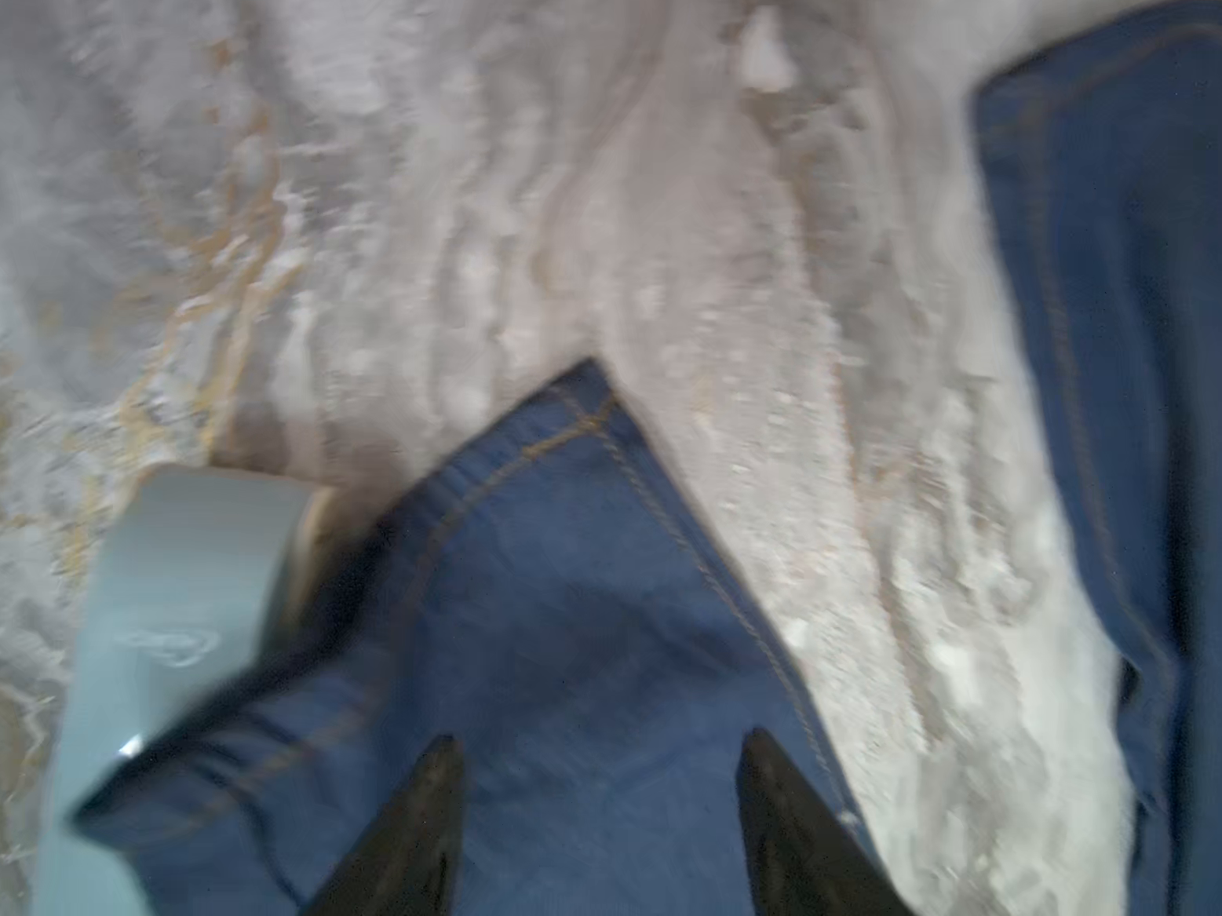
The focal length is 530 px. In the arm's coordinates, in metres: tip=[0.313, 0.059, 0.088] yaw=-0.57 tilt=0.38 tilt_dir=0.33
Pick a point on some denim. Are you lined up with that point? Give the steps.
Denim: pixel (1141, 136)
Spot straight below the gripper: (546, 585)
Offset right in the picture ≈ 0.204 m
Offset up in the picture ≈ 0.136 m
Picture right, in the arm's axes = (cos(yaw), sin(yaw)) = (cos(-0.57), sin(-0.57)) = (0.842, -0.540)
Picture up, in the arm's axes = (-sin(yaw), cos(yaw)) = (0.540, 0.842)
Move = offset right · picture right + offset up · picture up = 0.204 · (0.842, -0.540) + 0.136 · (0.540, 0.842) = (0.245, 0.004) m
New position = tip + move = (0.313, 0.059) + (0.245, 0.004) = (0.558, 0.063) m
Length of the move = √(0.245² + 0.004²) = 0.245 m
Lined up (within 0.02 m)? 0.245 ≥ 0.02, so no
